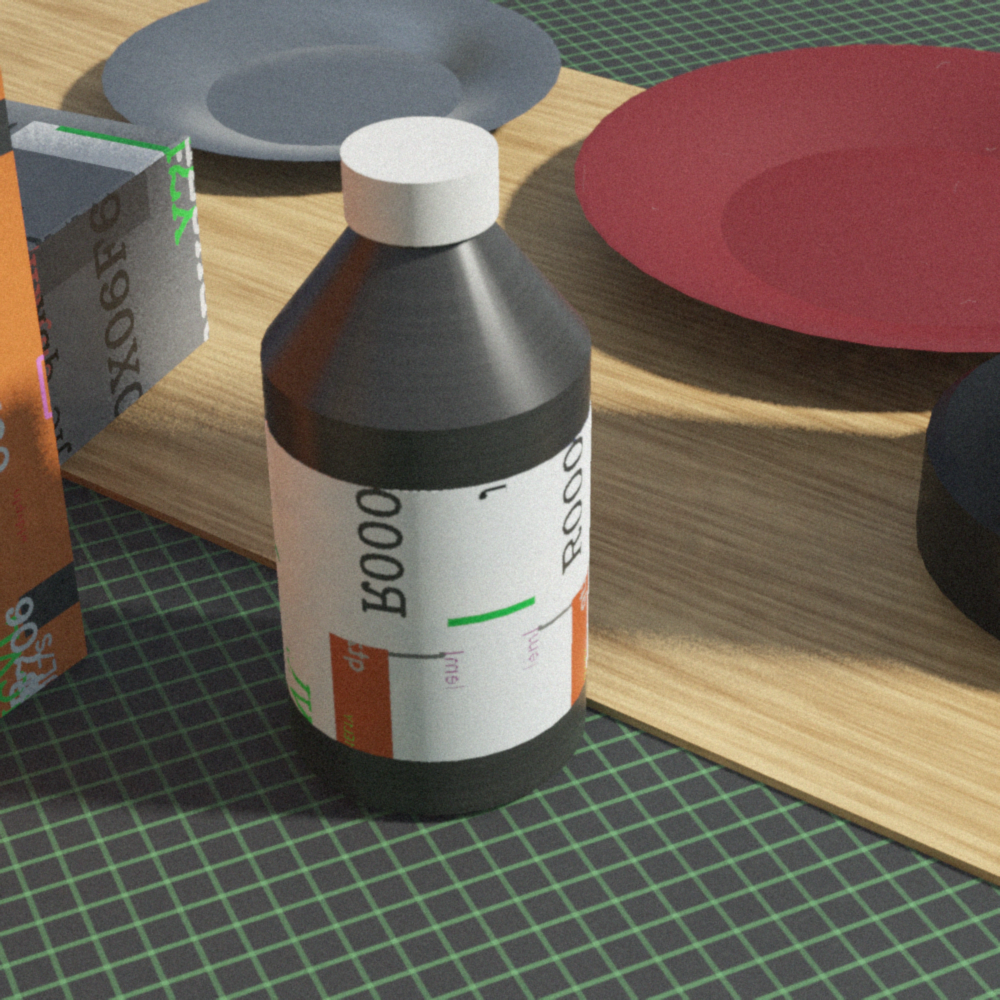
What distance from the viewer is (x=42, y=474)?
0.477 meters

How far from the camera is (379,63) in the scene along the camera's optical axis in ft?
2.607

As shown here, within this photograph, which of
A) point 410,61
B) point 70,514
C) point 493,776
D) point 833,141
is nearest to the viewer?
point 493,776

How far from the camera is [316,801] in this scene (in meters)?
0.468

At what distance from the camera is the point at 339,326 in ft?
1.354

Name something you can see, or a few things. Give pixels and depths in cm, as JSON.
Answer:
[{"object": "bottle", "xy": [430, 487], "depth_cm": 41.4}]

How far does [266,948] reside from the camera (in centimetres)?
43.2

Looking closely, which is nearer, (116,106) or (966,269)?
(966,269)

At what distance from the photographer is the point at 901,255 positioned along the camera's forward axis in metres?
0.664

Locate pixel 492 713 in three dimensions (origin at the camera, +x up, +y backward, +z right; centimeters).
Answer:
(-4.4, -44.8, -0.2)

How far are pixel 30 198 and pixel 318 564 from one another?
0.180 m

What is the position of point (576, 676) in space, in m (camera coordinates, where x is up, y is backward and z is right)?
(-0.038, -0.465, 0.016)

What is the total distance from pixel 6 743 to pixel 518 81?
35.9 centimetres

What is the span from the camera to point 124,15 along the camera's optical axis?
33.39 inches

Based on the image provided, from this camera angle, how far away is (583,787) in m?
0.471

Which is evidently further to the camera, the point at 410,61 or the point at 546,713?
the point at 410,61

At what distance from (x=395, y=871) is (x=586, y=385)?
0.359 ft
